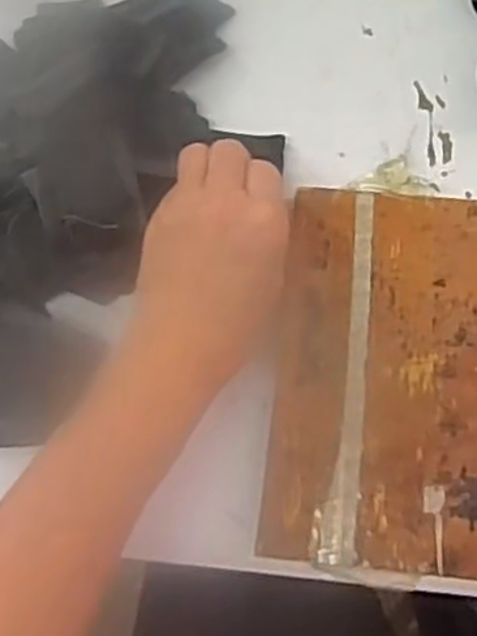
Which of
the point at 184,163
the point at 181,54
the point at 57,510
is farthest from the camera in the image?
the point at 181,54

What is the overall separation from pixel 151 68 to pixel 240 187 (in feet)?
0.36

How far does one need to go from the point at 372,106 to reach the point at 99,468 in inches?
9.33

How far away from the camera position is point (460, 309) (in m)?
0.42

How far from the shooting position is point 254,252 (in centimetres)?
39.1

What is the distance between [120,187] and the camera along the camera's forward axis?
0.42 meters

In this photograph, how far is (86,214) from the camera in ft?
1.39

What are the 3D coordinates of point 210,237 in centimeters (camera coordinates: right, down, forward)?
(-1.3, -3.7, 38.5)

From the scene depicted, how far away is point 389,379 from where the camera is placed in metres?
0.42

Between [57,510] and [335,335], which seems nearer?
[57,510]

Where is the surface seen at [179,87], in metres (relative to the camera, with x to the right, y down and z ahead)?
(-0.034, -0.128, 0.459)

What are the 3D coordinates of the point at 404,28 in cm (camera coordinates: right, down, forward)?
(9.6, -16.8, 46.3)

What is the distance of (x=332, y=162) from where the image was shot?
45.4 cm

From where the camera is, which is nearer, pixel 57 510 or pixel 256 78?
pixel 57 510

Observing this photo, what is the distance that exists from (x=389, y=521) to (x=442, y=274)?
0.12 metres

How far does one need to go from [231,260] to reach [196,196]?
0.04 metres

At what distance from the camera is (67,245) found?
16.83 inches

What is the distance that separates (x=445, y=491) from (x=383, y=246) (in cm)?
12.0

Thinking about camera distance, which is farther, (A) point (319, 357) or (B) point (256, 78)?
(B) point (256, 78)

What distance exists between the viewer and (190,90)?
461 millimetres

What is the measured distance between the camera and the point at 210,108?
1.512 feet

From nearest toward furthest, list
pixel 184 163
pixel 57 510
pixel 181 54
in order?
pixel 57 510 < pixel 184 163 < pixel 181 54
